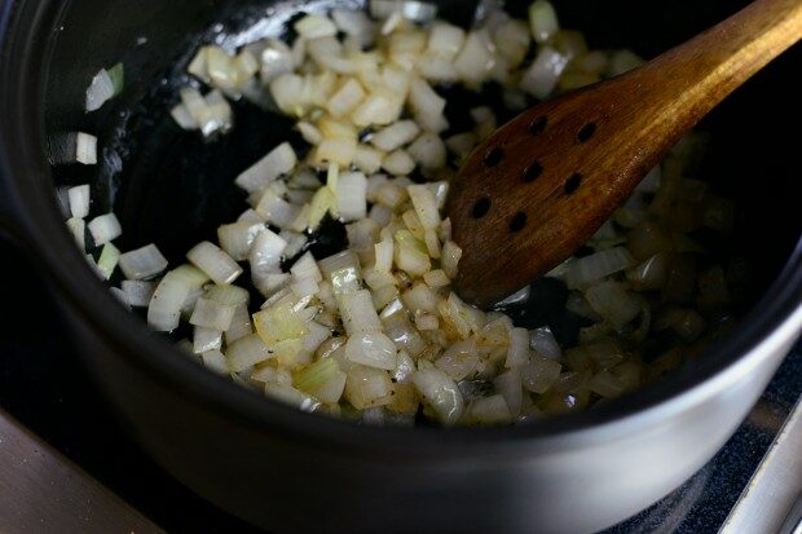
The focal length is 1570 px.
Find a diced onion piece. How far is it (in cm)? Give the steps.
Pixel: (598, 267)
Endpoints: (565, 279), (631, 255)
Apparent size = √((631 − 565)² + (279 − 255)²) = 70 px
True size ≈ 1.8 cm
Distance from the camera = focal length × true size ÷ apparent size = 1570 × 1.8 ÷ 70 = 40.4 cm
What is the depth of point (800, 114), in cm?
39.7
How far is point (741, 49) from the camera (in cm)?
34.9
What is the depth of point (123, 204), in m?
0.411
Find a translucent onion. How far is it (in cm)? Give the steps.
Pixel: (214, 263)
Endpoints: (193, 248), (238, 277)
Apparent size = √((238 − 193)² + (277 − 248)²) = 54 px
True size ≈ 1.3 cm
Distance from the camera = focal length × true size ÷ apparent size = 1570 × 1.3 ÷ 54 = 37.8 cm
